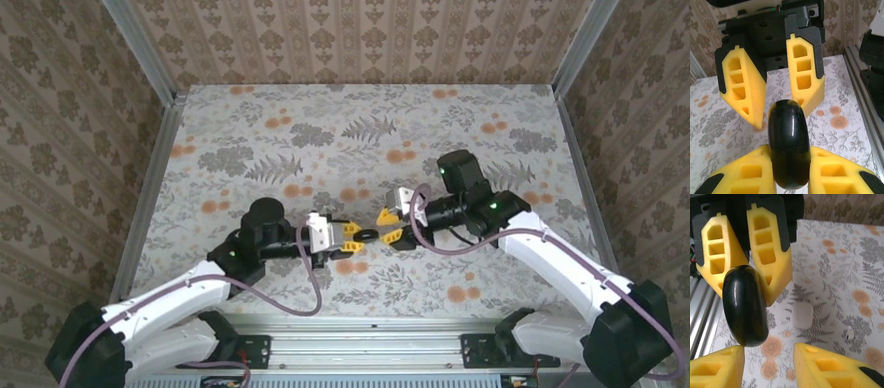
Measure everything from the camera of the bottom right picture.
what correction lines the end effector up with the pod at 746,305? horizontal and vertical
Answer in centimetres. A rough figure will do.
1 cm left and 3 cm up.
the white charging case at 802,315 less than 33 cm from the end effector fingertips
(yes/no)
yes
